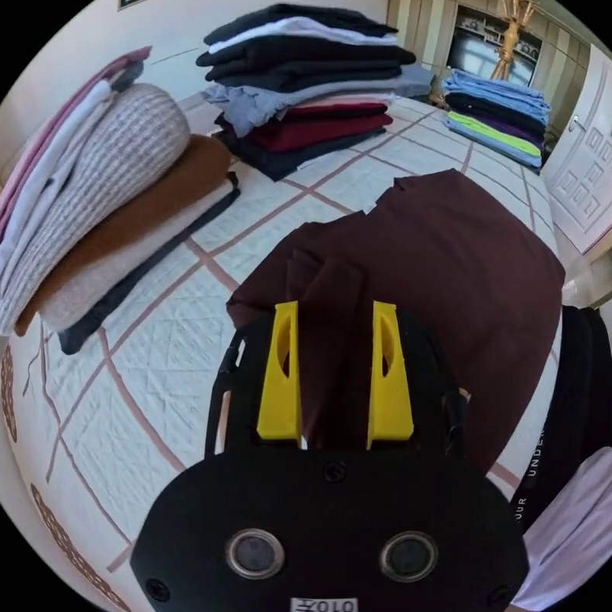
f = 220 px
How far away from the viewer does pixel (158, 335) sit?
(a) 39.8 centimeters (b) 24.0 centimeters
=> b
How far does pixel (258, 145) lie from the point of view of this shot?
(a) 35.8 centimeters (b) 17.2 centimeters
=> a
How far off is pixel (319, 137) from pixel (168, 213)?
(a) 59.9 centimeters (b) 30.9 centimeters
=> b
